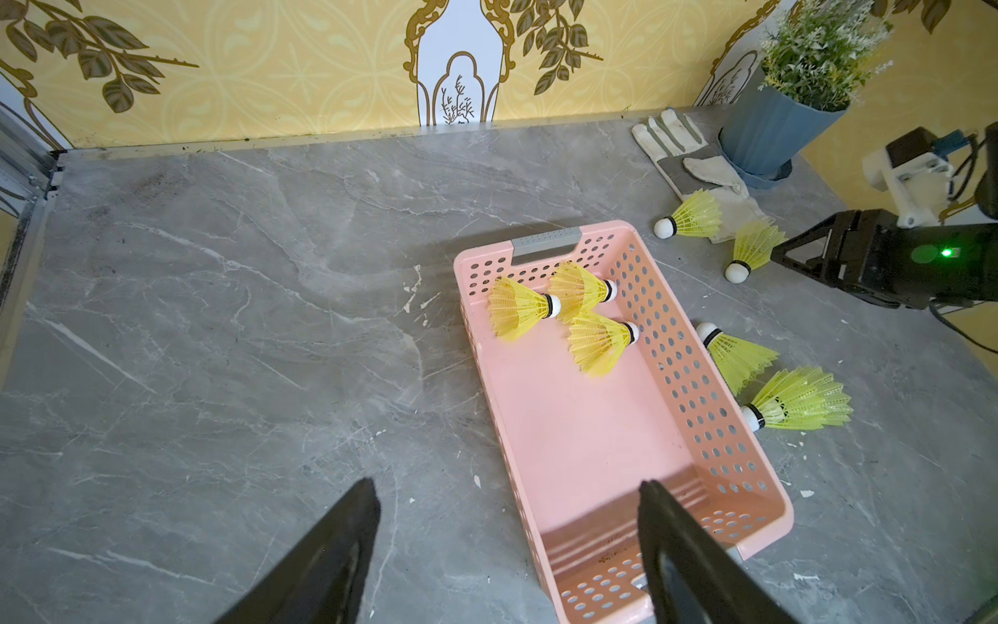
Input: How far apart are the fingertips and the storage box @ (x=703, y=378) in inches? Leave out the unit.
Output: 12.2
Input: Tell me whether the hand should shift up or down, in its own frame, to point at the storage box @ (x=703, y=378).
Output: down
